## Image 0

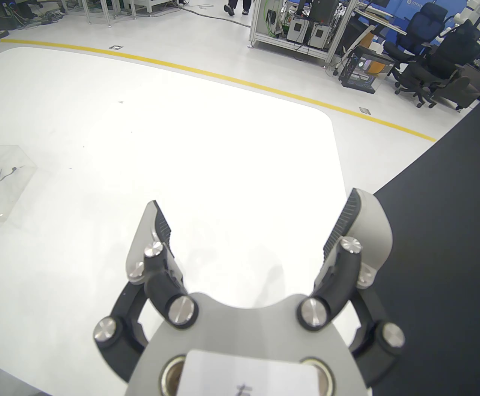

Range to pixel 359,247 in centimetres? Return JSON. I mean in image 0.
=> {"result_cm": 8}
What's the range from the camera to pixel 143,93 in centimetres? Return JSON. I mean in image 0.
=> {"result_cm": 40}
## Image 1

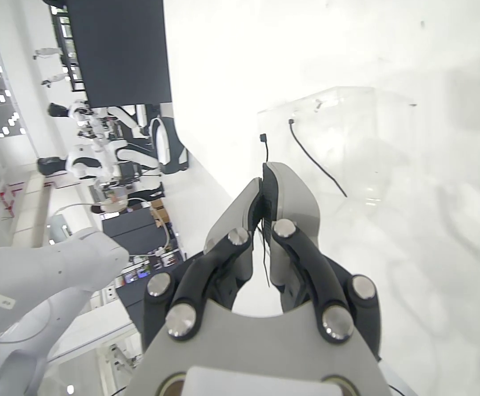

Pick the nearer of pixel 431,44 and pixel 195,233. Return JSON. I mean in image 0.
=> {"result": "pixel 195,233"}
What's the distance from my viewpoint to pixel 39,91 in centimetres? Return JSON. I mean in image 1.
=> {"result_cm": 470}
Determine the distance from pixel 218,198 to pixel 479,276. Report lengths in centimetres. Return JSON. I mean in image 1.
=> {"result_cm": 224}
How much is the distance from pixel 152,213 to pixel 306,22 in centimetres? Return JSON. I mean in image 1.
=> {"result_cm": 534}
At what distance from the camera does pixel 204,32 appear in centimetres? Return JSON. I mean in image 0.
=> {"result_cm": 270}
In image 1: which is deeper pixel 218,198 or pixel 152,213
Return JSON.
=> {"result": "pixel 152,213"}
